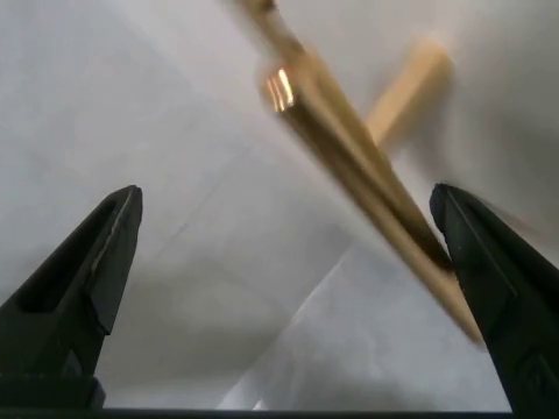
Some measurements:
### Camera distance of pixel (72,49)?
Pixel (72,49) sits about 45.6 cm away.

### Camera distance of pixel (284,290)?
Pixel (284,290) sits about 82.3 cm away.

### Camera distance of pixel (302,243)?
Pixel (302,243) sits about 78.2 cm away.

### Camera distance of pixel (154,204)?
Pixel (154,204) sits about 60.1 cm away.

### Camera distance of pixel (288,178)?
Pixel (288,178) sits about 68.9 cm away.

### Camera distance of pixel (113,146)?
Pixel (113,146) sits about 53.2 cm away.

